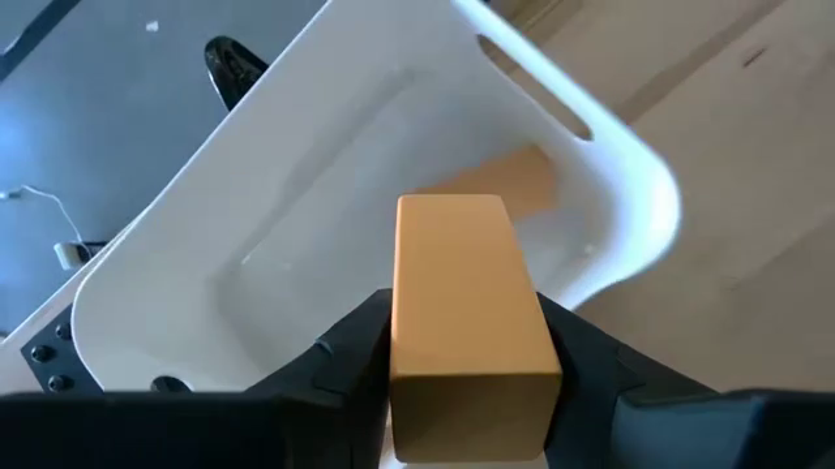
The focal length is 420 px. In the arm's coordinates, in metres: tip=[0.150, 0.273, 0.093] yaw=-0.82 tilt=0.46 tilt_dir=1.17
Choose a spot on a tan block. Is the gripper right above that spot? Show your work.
Tan block: pixel (476, 373)
Going straight down, the gripper lands at: (459, 311)
Offset right in the image ≈ 0.007 m
Offset up in the image ≈ -0.006 m
Image right, in the arm's axes = (cos(yaw), sin(yaw)) = (cos(-0.82), sin(-0.82)) = (0.682, -0.731)
Image up, in the arm's axes = (-sin(yaw), cos(yaw)) = (0.731, 0.682)
Move = offset right * image right + offset up * image up = 0.007 * (0.682, -0.731) + (-0.006) * (0.731, 0.682) = (0.000, -0.009) m
Goal = tip + move = (0.150, 0.273) + (0.000, -0.009) = (0.150, 0.264) m
Length of the move = sqrt(0.000^2 + (-0.009)^2) = 0.009 m
Lined up (within 0.02 m)? 0.009 < 0.02, so yes
